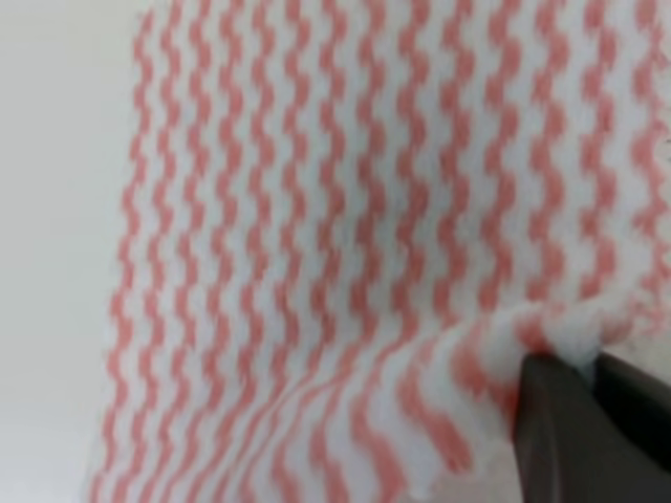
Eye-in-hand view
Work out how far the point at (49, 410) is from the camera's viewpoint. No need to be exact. That's 9 inches.
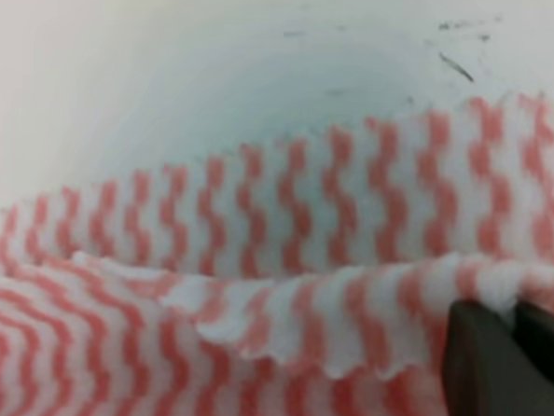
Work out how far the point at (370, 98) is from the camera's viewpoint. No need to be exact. That's 7 inches.
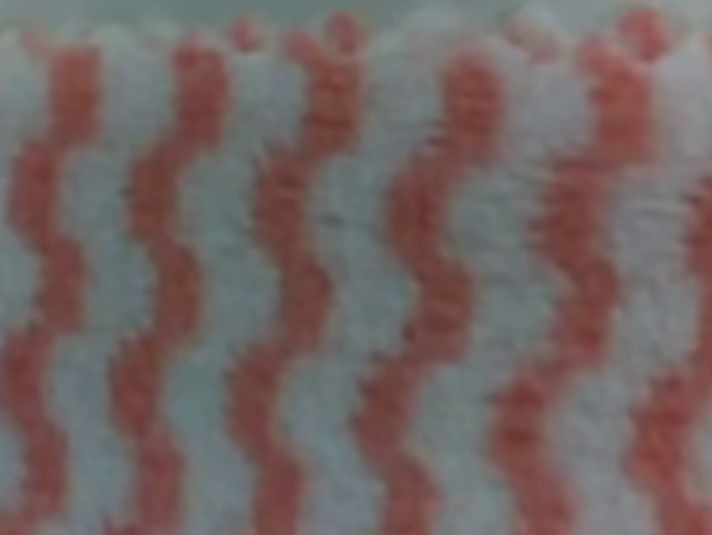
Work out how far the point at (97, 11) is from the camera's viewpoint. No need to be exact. That's 7 inches.
